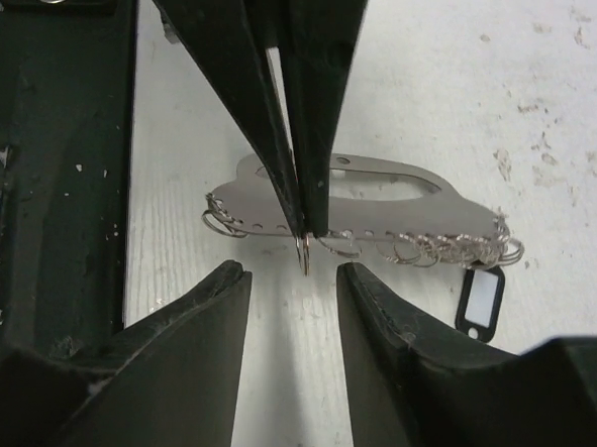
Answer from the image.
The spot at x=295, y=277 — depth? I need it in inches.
9.3 in
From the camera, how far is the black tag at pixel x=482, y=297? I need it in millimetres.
242 mm
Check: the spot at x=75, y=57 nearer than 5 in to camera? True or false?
False
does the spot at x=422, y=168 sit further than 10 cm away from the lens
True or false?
True
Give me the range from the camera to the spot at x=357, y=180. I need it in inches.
10.2 in
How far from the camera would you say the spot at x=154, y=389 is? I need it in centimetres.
5.6 cm
